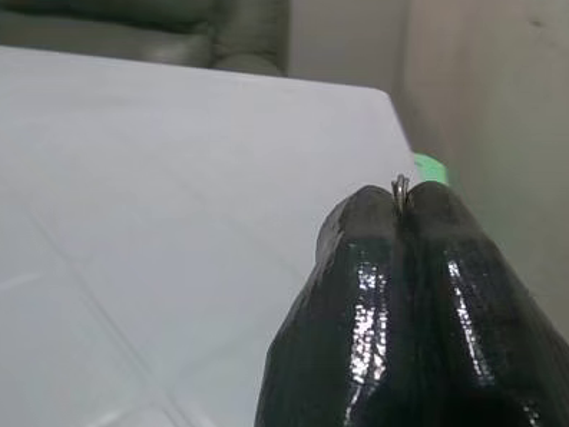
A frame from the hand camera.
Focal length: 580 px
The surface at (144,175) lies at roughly 44 centimetres from the camera.
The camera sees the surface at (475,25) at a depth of 99 centimetres.
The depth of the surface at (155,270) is 32 centimetres.
